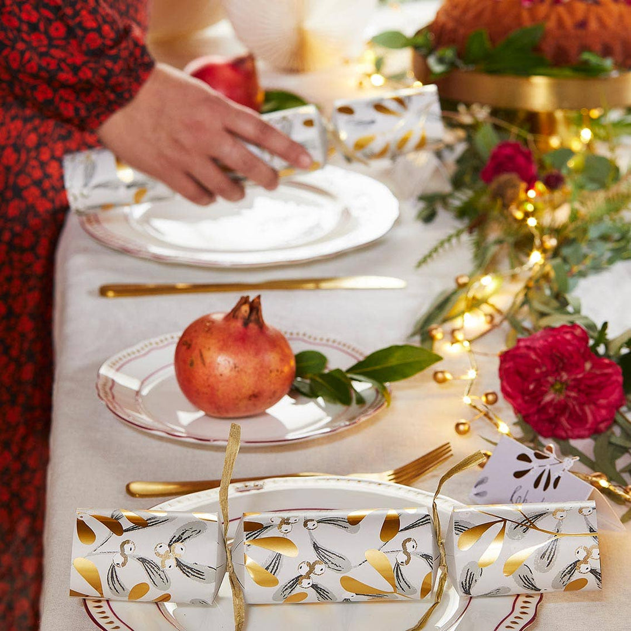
I need to know which of the gold knife and the red pomegranate near column 234, row 363 is farther from the camera. Use a full sentence. Comparing the red pomegranate near column 234, row 363 and the gold knife, the more distant object is the gold knife.
what depth is the leaf sprig on plate near column 359, row 372 at
I need it in centimeters. Use a full sentence. The camera depth at the leaf sprig on plate near column 359, row 372 is 85 centimetres.
Verify: the gold cutlery near column 385, row 475 has smaller depth from the camera than the white dinner plate near column 253, row 221. Write 1 for yes and 0 for no. 1
Which has the lower depth value, pixel column 285, row 127 or pixel column 328, row 490? Use a full sentence. Between pixel column 285, row 127 and pixel column 328, row 490, the one closer to the camera is pixel column 328, row 490.
Where along the depth axis is pixel column 122, row 233, counting from the camera? I need it in centimeters. Use a full sentence. The picture puts pixel column 122, row 233 at a depth of 110 centimetres.
how far away is pixel column 16, row 305 from the camera in this shot
I need it in centimeters. Use a full sentence. Measured from the camera, pixel column 16, row 305 is 119 centimetres away.
Can you estimate how far the gold knife near column 257, row 285 is from the leaf sprig on plate near column 359, row 372? I need it in centimeters. Use a full sentence. From the leaf sprig on plate near column 359, row 372 to the gold knife near column 257, row 285 it is 20 centimetres.
